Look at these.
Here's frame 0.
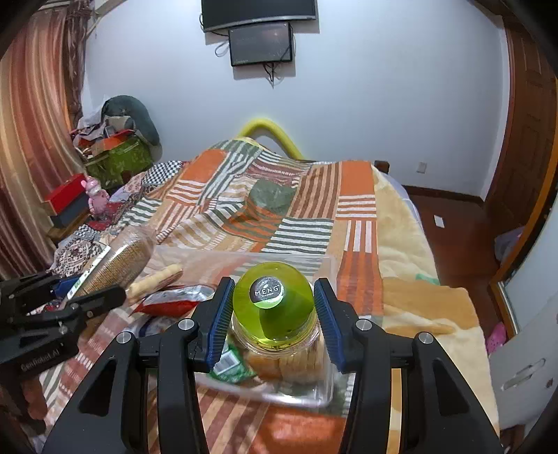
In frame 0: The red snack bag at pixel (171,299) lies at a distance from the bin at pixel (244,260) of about 9.8cm.
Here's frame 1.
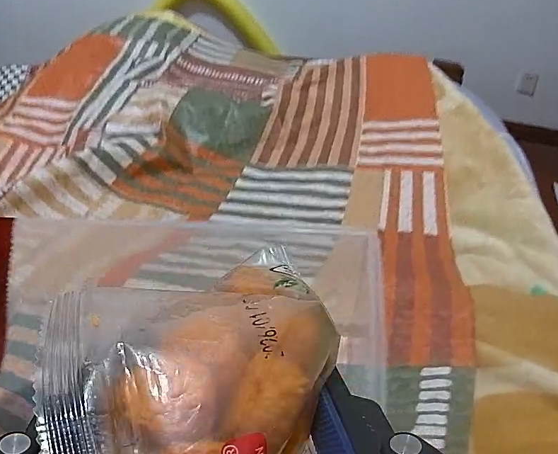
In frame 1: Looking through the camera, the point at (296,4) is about 134.3cm away.
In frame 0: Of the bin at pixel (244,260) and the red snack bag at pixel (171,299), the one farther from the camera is the bin.
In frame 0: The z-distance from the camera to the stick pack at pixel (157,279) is 22.8cm.
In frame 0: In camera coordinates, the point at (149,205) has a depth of 58.5cm.
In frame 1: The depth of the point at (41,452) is 6.3cm.
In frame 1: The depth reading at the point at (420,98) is 54.7cm.
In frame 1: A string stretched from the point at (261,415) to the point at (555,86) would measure 188.7cm.
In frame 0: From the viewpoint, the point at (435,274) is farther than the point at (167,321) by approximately 14.7cm.
